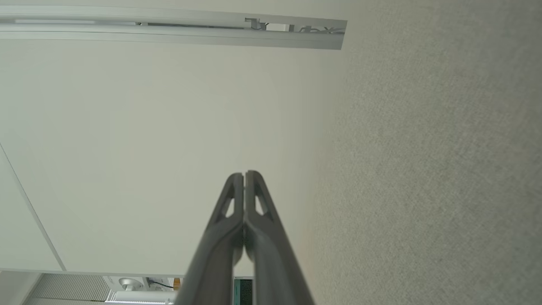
Operator: Check whether the distance from the camera to pixel 407,217 is below 30cm. Return a boolean.
Robot: true
Operator: Which is the closer of the two, pixel 276,31 or pixel 431,83? Answer in a sentence.
Robot: Between pixel 276,31 and pixel 431,83, the one that comes first in depth is pixel 431,83.
Operator: Can you tell how far pixel 469,244 is from the camera? Answer in centimetres. No need to be exact. Tell me briefly.
Robot: By my estimate, pixel 469,244 is 17cm from the camera.
